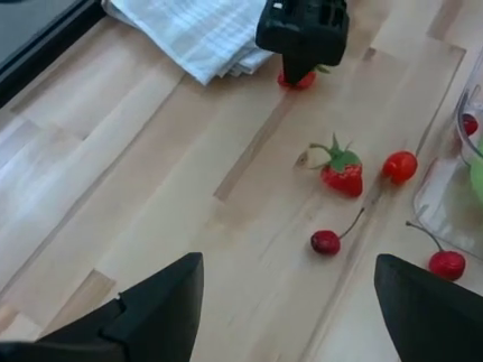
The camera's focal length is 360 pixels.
Scanning the image from right to left, would you reach the strawberry at (x=340, y=174) before or after the gripper?
before

To push the red round fruit at (x=400, y=167) off the nearer of the photo's left and right edges, which side of it do I poke, right or left?
left

